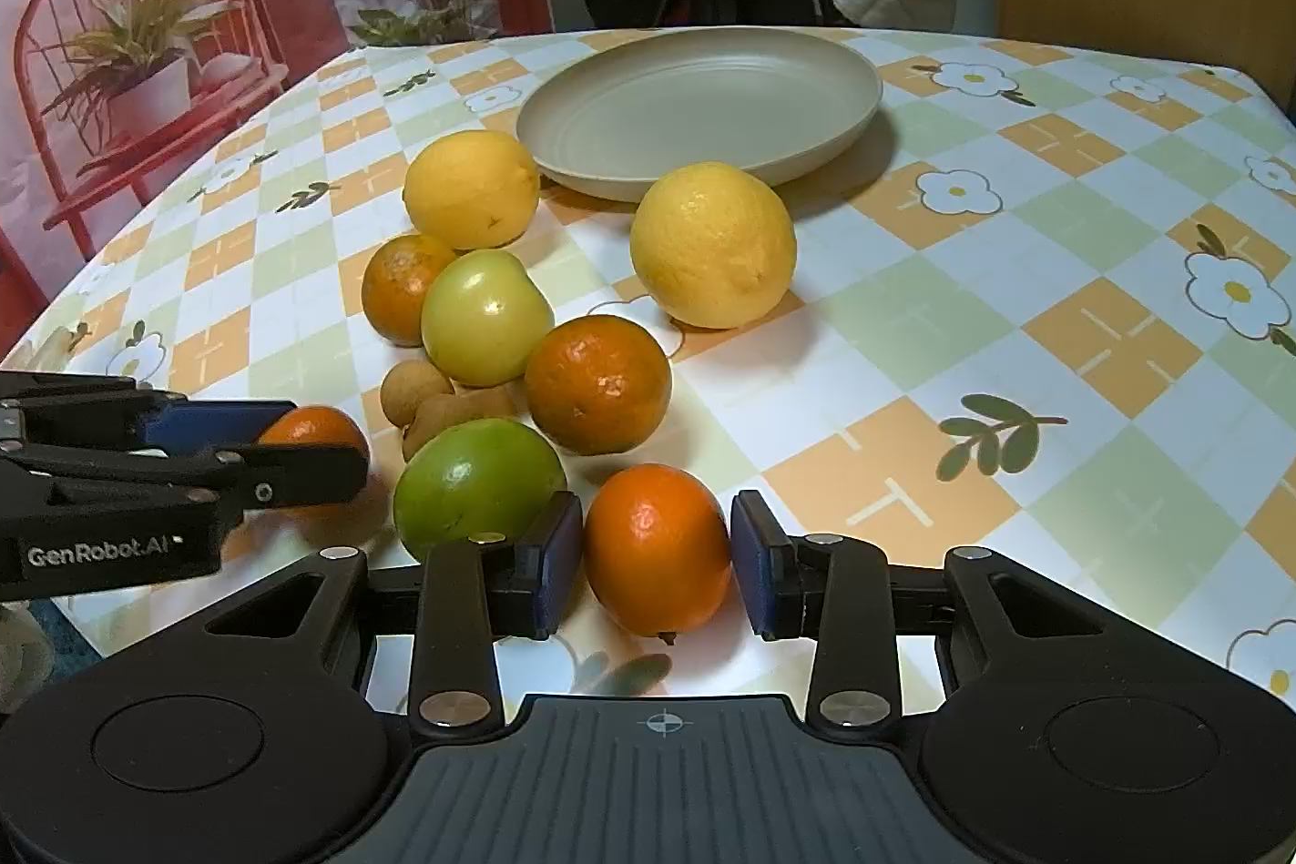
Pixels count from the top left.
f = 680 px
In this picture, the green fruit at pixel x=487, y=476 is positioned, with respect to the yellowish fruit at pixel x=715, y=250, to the left.
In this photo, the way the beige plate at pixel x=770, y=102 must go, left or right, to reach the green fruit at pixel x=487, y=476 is left.
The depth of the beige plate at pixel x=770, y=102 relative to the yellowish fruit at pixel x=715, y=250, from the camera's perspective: farther.
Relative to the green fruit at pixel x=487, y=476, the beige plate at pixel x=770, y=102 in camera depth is farther.
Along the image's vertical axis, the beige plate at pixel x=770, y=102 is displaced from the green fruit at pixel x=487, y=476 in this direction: up.
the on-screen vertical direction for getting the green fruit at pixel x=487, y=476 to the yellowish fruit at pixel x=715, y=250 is up
